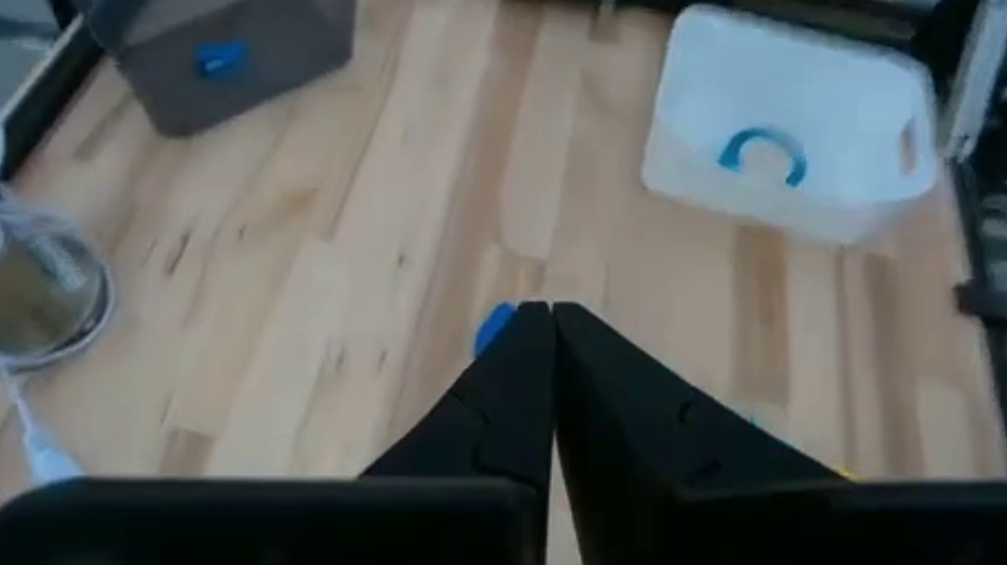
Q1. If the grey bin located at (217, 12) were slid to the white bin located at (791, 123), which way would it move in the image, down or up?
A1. down

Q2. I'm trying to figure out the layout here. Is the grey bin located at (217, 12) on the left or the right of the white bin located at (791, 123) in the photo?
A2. left

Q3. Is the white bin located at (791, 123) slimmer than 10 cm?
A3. no

